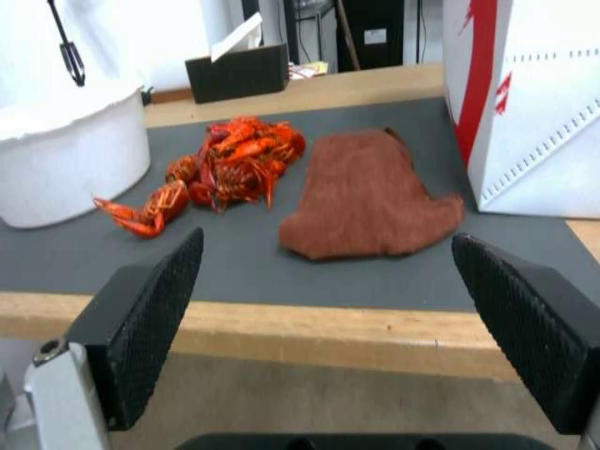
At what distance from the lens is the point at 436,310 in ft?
0.705

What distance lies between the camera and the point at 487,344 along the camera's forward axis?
19.3cm

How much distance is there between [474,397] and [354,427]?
404mm

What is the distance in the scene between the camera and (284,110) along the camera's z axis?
0.628 meters

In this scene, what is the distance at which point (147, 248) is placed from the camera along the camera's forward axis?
1.037ft

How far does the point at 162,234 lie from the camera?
328 mm

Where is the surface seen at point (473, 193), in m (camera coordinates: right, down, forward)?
(0.167, -0.026, 0.296)

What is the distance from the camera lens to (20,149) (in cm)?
33.3

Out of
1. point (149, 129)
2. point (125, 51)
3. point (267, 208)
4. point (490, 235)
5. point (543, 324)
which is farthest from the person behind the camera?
point (125, 51)

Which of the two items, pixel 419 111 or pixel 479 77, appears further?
pixel 419 111

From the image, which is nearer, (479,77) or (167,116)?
(479,77)

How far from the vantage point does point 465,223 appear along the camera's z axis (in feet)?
0.912

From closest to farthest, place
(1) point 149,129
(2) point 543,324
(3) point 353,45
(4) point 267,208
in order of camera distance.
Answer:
(2) point 543,324, (4) point 267,208, (1) point 149,129, (3) point 353,45

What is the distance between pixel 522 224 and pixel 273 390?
0.991 meters

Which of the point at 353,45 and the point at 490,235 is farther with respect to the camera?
the point at 353,45

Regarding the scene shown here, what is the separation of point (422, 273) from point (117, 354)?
0.724 ft

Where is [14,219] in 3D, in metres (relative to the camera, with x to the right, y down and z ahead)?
(-0.353, -0.009, 0.379)

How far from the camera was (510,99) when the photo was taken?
23.7 cm

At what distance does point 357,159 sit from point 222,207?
0.156 meters

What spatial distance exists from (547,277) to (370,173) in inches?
8.41

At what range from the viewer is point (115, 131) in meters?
0.395

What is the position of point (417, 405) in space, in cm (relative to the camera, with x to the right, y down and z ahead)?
(38.4, 43.8, 101.1)

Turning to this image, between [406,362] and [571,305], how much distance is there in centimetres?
14.0
